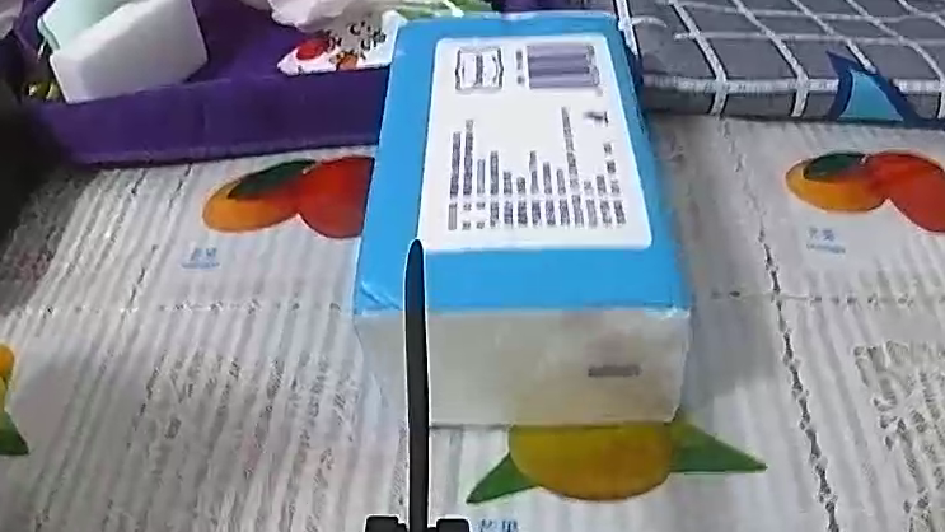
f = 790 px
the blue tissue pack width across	86 mm.
